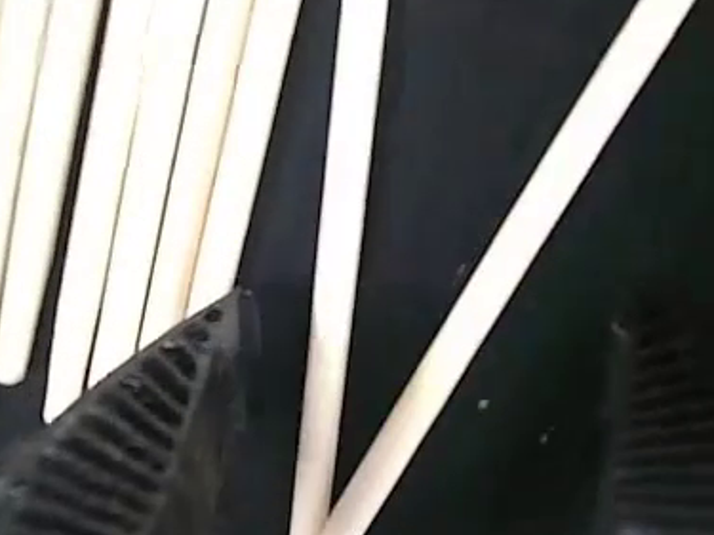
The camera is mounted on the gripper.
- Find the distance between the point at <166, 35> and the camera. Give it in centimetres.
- ~11.1 centimetres
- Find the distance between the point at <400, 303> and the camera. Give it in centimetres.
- ~12.9 centimetres
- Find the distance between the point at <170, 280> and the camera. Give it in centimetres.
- ~12.4 centimetres
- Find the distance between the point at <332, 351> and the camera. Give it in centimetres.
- ~13.0 centimetres
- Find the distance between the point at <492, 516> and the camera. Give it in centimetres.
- ~14.4 centimetres
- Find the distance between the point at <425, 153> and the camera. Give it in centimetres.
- ~12.0 centimetres
